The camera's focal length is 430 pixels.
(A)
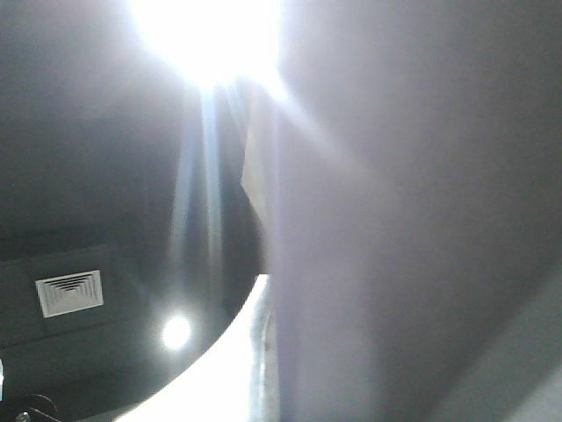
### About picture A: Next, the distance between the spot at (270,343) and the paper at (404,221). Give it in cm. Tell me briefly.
~9.3cm

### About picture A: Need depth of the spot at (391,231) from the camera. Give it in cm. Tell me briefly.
Roughly 15.8cm.

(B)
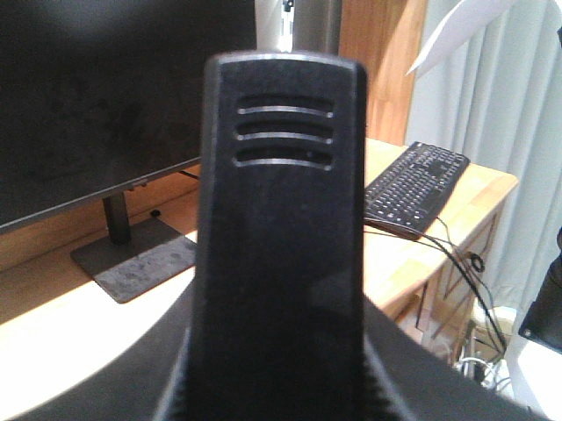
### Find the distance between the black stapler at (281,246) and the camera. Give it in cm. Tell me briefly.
About 7.8cm.

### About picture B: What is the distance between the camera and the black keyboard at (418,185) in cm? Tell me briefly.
About 94.9cm.

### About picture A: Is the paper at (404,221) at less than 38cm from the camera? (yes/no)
yes

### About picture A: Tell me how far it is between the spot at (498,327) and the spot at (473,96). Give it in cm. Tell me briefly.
Somewhere around 9.6cm.

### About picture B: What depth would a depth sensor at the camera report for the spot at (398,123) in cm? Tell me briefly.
About 122.1cm from the camera.

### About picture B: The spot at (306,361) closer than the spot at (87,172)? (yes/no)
yes

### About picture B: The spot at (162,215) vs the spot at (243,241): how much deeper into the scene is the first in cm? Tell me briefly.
Around 82.3cm, I think.

